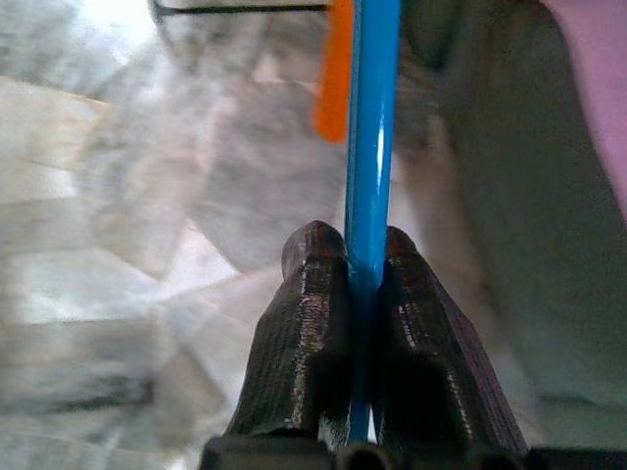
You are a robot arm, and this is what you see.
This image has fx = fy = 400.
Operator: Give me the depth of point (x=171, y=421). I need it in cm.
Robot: 70.5 centimetres
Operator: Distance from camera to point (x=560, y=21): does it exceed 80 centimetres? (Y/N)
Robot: N
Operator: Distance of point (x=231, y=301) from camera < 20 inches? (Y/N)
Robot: N
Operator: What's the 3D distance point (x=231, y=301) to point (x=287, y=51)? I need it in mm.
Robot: 666 millimetres
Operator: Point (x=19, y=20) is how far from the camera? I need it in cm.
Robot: 106.7 centimetres
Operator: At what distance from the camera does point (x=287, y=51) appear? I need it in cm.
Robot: 103.6 centimetres
